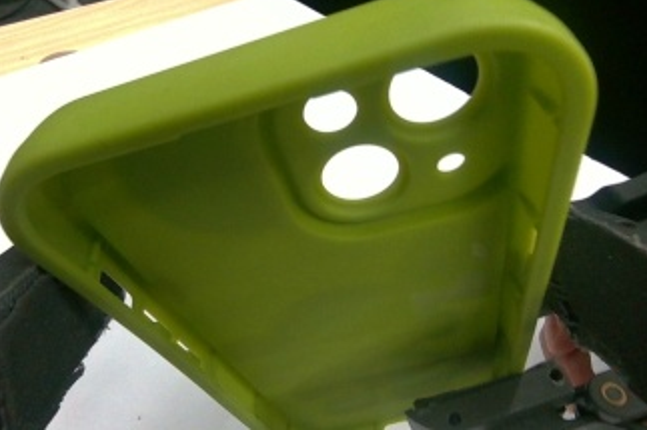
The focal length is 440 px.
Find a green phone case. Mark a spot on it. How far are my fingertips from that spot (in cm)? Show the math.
Where the fingertips would meet: pixel (331, 219), depth ≈ 11.4 cm
Green phone case: pixel (311, 251), depth ≈ 8.1 cm
Ahead = object depth - fingertip depth = 8.1 - 11.4 = -3.3 cm
Right of the fingertips ≈ -0.6 cm
Down from the fingertips ≈ 0.4 cm
Straight-line distance = sqrt(ahead^2 + right^2 + down^2) = sqrt((-3.3)^2 + (-0.6)^2 + 0.4^2) = 3.4 cm
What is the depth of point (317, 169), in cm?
7.0
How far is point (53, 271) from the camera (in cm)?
5.9
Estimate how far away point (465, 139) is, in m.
0.063
